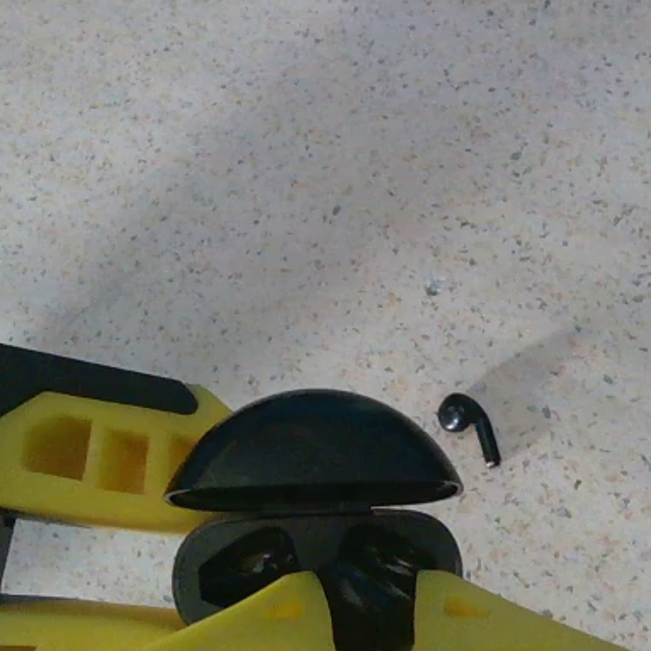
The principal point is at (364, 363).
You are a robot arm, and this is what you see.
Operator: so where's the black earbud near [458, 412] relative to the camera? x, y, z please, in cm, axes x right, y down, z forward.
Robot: [3.6, 1.9, 25.8]
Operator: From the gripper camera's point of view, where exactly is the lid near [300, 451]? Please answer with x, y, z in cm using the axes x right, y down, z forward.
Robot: [-1.0, 1.3, 10.0]
